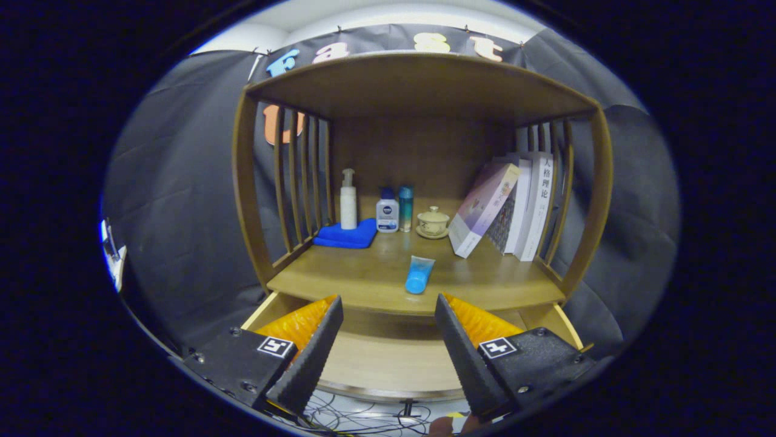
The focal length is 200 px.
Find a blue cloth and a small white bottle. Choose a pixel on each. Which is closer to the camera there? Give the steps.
Blue cloth: at (354, 238), depth ≈ 44.6 cm
Small white bottle: at (386, 211), depth ≈ 51.4 cm
Depths: 44.6 < 51.4
Closer to the camera: blue cloth
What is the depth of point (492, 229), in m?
0.470
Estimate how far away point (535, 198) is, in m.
0.314
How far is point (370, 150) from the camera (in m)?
0.508
